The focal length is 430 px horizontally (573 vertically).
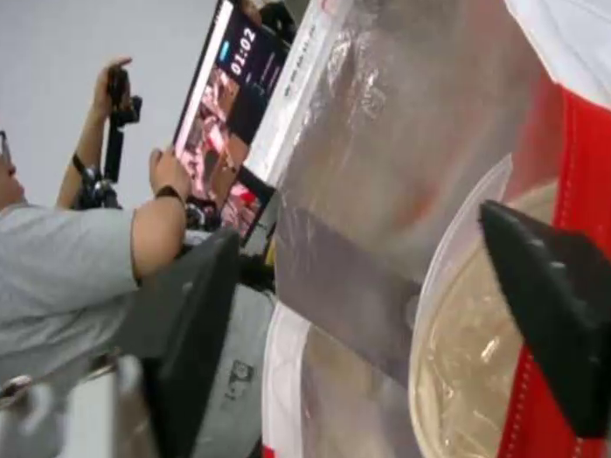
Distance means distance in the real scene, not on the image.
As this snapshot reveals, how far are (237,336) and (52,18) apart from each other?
2994 millimetres

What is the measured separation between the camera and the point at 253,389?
903 millimetres

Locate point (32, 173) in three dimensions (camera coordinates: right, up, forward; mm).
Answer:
(-1677, 259, 2651)

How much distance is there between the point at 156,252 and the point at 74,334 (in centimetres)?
17.8

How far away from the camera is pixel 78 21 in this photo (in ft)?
10.19

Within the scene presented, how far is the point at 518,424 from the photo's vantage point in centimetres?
12.1

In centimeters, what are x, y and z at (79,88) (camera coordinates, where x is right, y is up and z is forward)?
(-155.8, 72.8, 294.2)

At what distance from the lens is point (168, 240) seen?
761 mm

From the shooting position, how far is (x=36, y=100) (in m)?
2.87

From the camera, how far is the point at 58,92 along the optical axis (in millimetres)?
2936

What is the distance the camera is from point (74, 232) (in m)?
0.73

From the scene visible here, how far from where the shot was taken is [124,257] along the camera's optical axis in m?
0.73

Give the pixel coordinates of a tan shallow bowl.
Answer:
(465,376)
